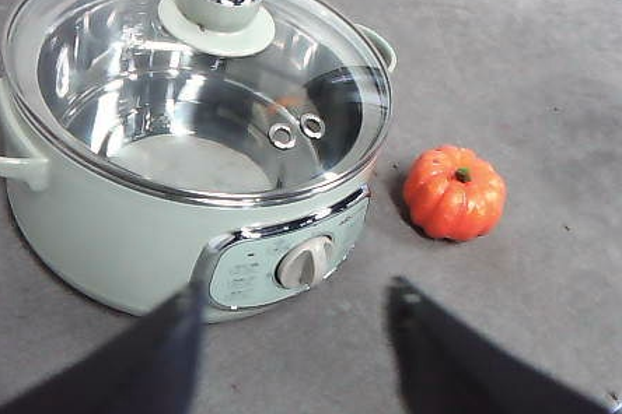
Taking x as the pixel column, increasing rightward, which object would argmin over x return: the lid or the pumpkin? -> the lid
Counting the pumpkin and the lid, how many lie further left in the image than the lid: none or one? -> none
Scrolling through this picture from its upper end, which of the lid or the pumpkin do you come across first? -> the lid
